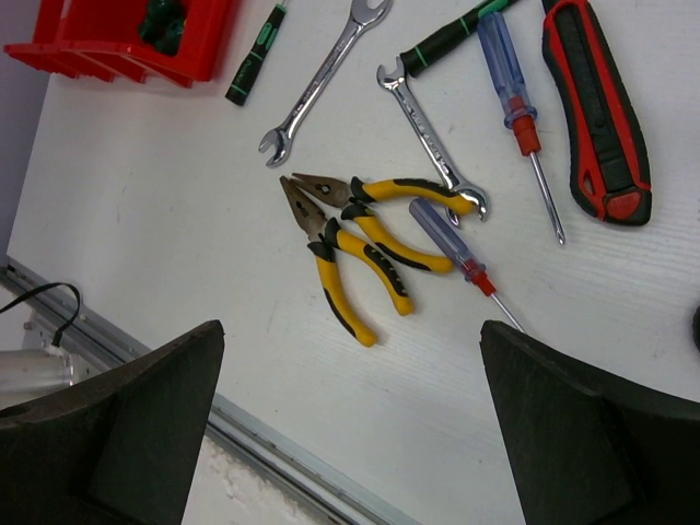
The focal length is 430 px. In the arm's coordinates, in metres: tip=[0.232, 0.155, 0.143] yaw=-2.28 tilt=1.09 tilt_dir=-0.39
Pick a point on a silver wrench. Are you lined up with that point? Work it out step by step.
Silver wrench: at (395, 82)
Spot straight below the gripper: (473, 332)
Error right in the picture ~ -0.047 m
Error up in the picture ~ 0.189 m
Picture right, in the arm's axes = (cos(yaw), sin(yaw)) = (cos(-2.28), sin(-2.28)) = (-0.651, -0.759)
Picture up, in the arm's axes = (-sin(yaw), cos(yaw)) = (0.759, -0.651)
Move = error right * picture right + error up * picture up = -0.047 * (-0.651, -0.759) + 0.189 * (0.759, -0.651) = (0.174, -0.087) m
New position = tip + move = (0.232, 0.155) + (0.174, -0.087) = (0.406, 0.068) m
Distance to move = sqrt(0.174**2 + (-0.087)**2) = 0.195 m
Lined up (within 0.02 m)? 0.195 >= 0.02, so no
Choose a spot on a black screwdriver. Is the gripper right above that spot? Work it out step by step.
Black screwdriver: at (252, 66)
Spot straight below the gripper: (473, 332)
Error right in the picture ~ -0.187 m
Error up in the picture ~ 0.245 m
Picture right, in the arm's axes = (cos(yaw), sin(yaw)) = (cos(-2.28), sin(-2.28)) = (-0.651, -0.759)
Picture up, in the arm's axes = (-sin(yaw), cos(yaw)) = (0.759, -0.651)
Move = error right * picture right + error up * picture up = -0.187 * (-0.651, -0.759) + 0.245 * (0.759, -0.651) = (0.308, -0.018) m
New position = tip + move = (0.232, 0.155) + (0.308, -0.018) = (0.540, 0.137) m
Distance to move = sqrt(0.308**2 + (-0.018)**2) = 0.309 m
Lined up (within 0.02 m)? 0.309 >= 0.02, so no
